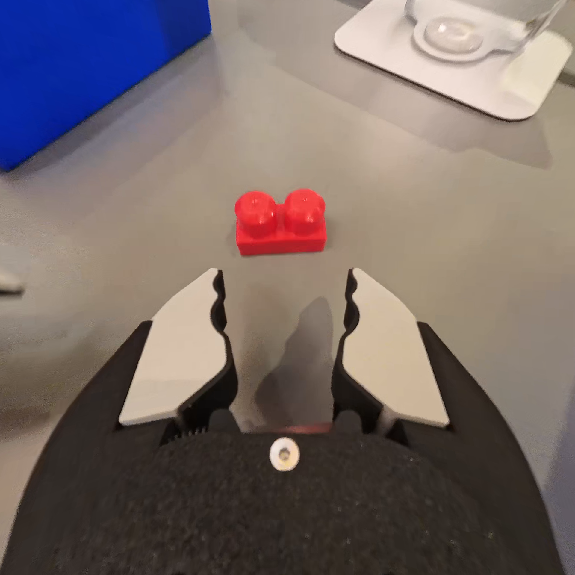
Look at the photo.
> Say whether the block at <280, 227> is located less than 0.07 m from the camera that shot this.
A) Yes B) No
B) No
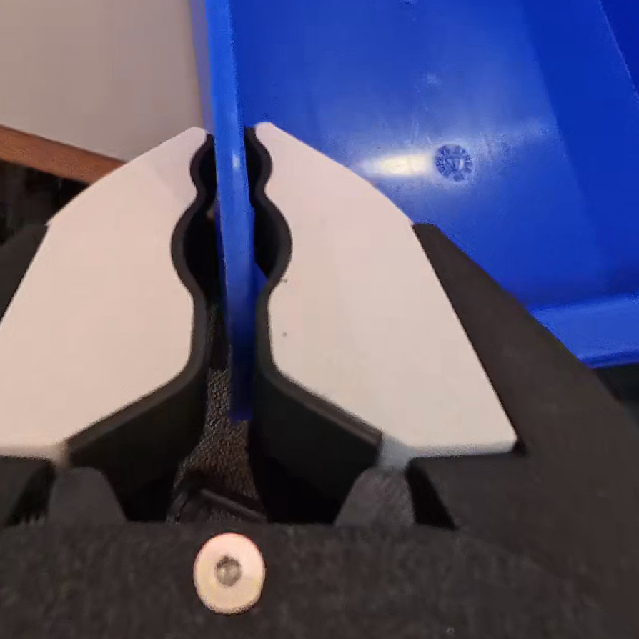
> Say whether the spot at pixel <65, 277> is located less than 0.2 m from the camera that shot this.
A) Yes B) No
A) Yes
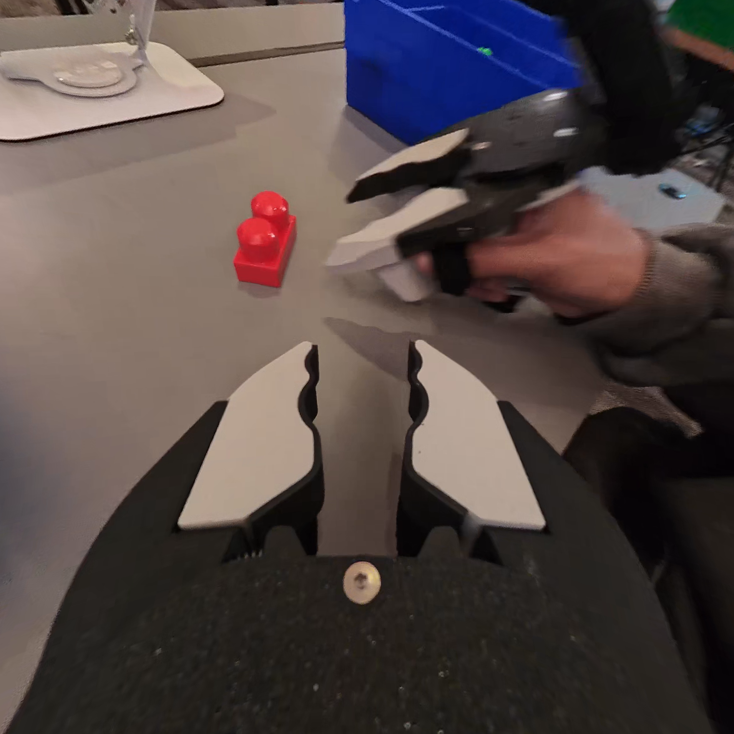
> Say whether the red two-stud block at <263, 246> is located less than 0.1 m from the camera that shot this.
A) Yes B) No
B) No
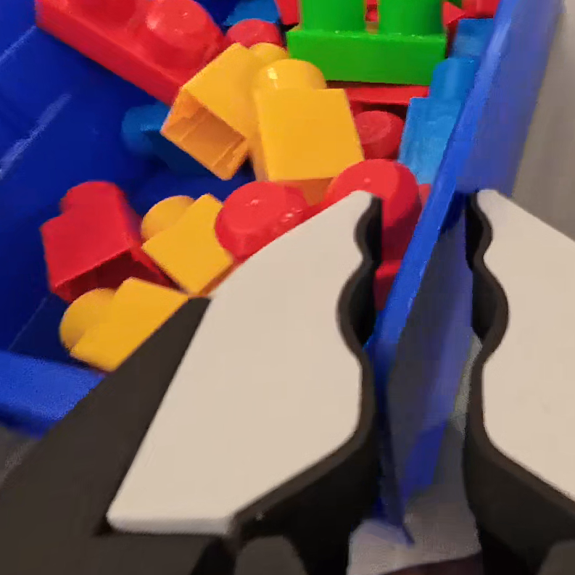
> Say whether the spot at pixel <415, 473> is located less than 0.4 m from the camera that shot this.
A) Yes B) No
A) Yes
